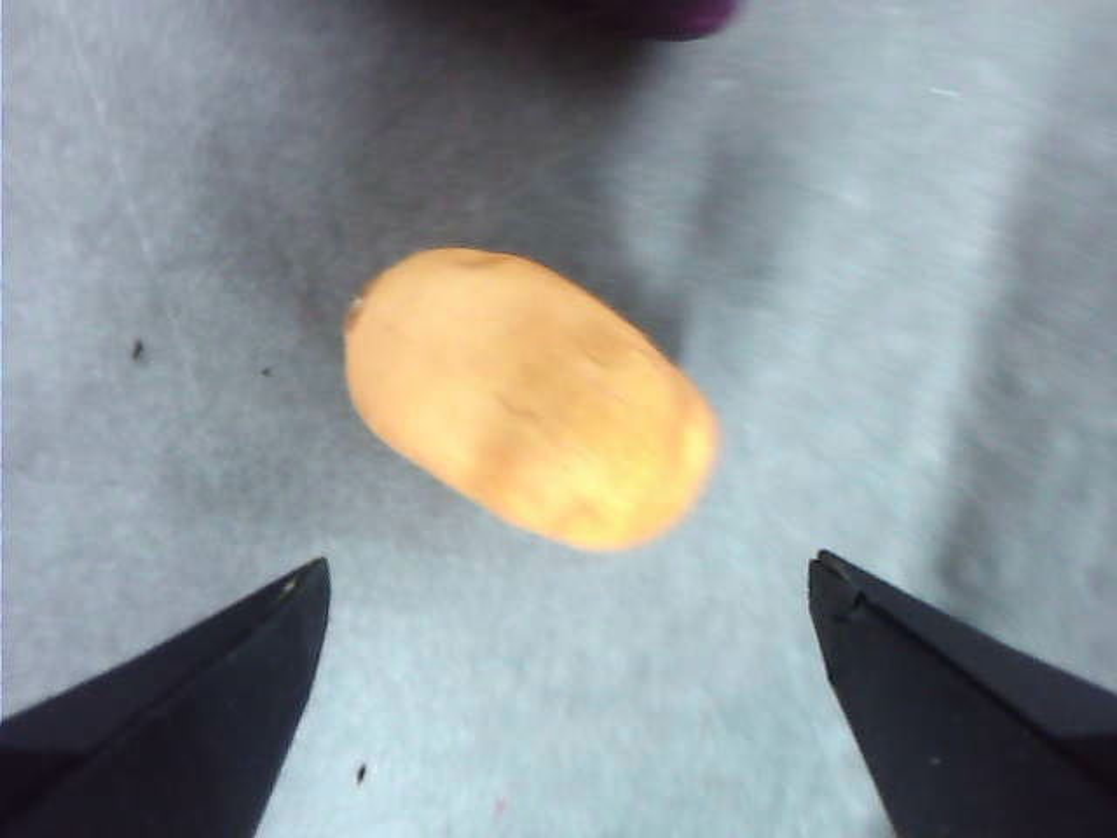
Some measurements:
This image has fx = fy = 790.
Question: Hey, how wide's the potato? Use a full sentence.
Answer: The physical width of the potato comes out to 2.1 inches.

Question: What size is the potato along its longest edge? Use a full sentence.
Answer: The estimated length of the potato is 3.6 inches.

Question: From this vantage point, how far off is the potato? Use a full sentence.
Answer: The distance between the lens and the potato is 6.6 inches.

